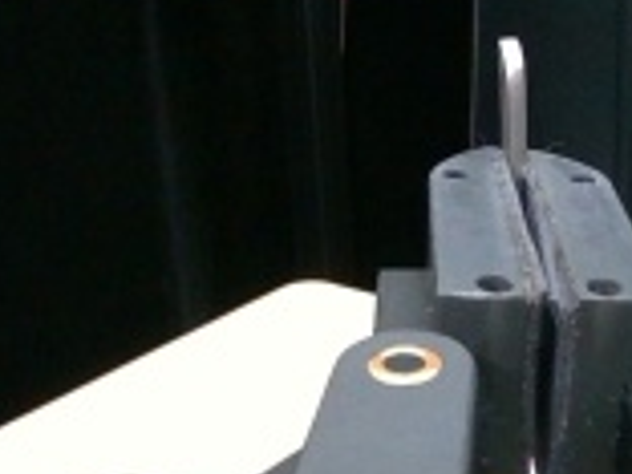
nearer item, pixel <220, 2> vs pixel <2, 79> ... pixel <2, 79>
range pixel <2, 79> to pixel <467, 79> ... 0.69 meters
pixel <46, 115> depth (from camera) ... 1.31 meters
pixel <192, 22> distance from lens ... 1.45 meters
